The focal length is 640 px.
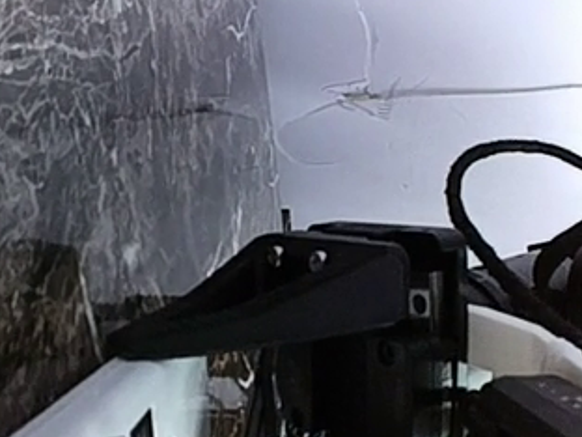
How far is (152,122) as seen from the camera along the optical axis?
8.68 inches

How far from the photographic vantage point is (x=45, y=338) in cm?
12.9

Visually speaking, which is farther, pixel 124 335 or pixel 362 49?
pixel 362 49

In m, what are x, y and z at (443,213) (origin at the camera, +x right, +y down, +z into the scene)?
(0.174, -0.006, 0.720)

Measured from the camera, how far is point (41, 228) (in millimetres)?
131

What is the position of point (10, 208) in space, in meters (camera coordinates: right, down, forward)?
(-0.055, -0.002, 0.118)

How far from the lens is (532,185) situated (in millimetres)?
685

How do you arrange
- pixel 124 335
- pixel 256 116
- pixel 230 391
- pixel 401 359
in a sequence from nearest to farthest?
pixel 124 335 < pixel 401 359 < pixel 230 391 < pixel 256 116

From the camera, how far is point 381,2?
655 millimetres

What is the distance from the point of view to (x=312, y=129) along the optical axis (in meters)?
0.698

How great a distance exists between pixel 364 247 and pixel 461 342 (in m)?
0.046

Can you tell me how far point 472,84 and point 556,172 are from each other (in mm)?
134

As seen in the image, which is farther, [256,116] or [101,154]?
[256,116]

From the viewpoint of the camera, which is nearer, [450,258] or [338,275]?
[338,275]

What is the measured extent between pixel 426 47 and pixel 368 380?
0.542 meters

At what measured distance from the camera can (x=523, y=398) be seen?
139 millimetres

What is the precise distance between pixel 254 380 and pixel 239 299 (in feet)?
0.818

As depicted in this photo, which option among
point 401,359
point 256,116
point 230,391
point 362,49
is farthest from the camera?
point 362,49

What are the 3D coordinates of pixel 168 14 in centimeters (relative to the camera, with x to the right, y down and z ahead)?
(-4.8, -8.5, 25.2)

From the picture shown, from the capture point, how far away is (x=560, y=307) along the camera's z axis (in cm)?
22.0

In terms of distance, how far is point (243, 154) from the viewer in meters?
0.427

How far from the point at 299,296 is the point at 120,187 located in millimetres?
63

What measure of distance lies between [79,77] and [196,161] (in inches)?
5.09
